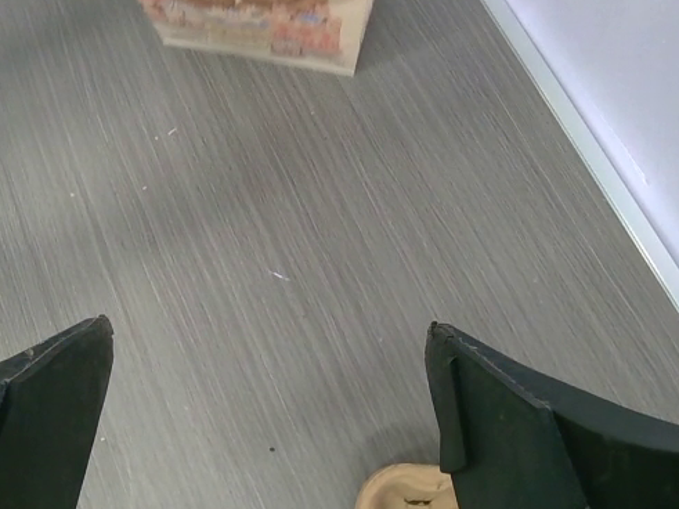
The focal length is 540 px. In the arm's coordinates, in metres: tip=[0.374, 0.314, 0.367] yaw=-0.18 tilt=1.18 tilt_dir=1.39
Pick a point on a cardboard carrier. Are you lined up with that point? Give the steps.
Cardboard carrier: pixel (288, 0)
Spot straight below the gripper: (269, 407)
Offset right in the image ≈ 0.014 m
Offset up in the image ≈ 0.341 m
Image right, in the arm's axes = (cos(yaw), sin(yaw)) = (cos(-0.18), sin(-0.18)) = (0.984, -0.179)
Image up, in the arm's axes = (-sin(yaw), cos(yaw)) = (0.179, 0.984)
Move = offset right × image right + offset up × image up = 0.014 × (0.984, -0.179) + 0.341 × (0.179, 0.984) = (0.075, 0.333) m
New position = tip + move = (0.374, 0.314) + (0.075, 0.333) = (0.449, 0.647) m
Distance to move = √(0.075² + 0.333²) = 0.341 m
Lined up (within 0.02 m)? 0.341 ≥ 0.02, so no
